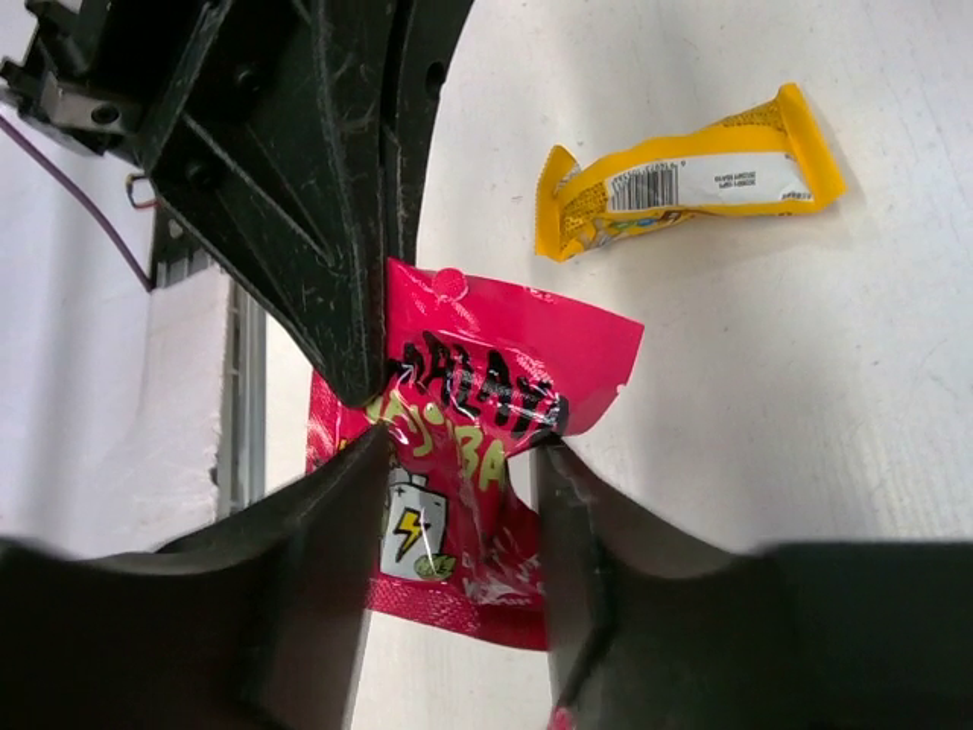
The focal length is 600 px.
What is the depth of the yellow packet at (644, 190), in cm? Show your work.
True span: about 12.1 cm
Edge pixels: (537, 219), (823, 142)
Apparent span = sqrt((823 - 537)^2 + (219 - 142)^2) = 296 px
Distance = focal length * true span / apparent span = 600 * 12.1 / 296 = 24.5 cm
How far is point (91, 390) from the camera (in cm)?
53.3
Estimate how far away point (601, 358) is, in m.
0.13
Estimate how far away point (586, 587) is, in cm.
7.2
